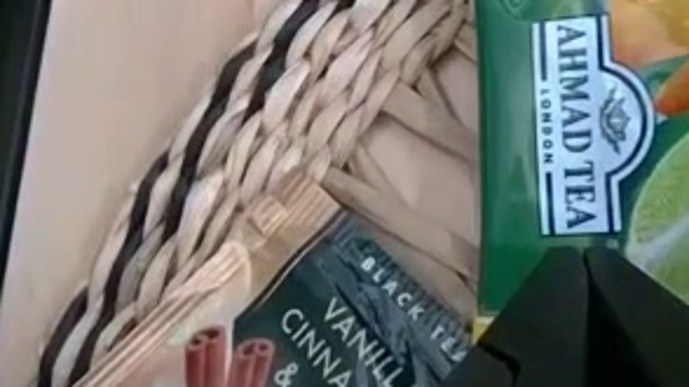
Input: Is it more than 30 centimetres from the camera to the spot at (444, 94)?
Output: No.
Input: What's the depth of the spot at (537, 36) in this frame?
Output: Roughly 11.2 centimetres.
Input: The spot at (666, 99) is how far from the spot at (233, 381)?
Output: Roughly 7.6 centimetres.
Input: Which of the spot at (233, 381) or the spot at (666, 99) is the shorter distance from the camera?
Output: The spot at (666, 99).
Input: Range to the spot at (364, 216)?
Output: Roughly 12.0 centimetres.
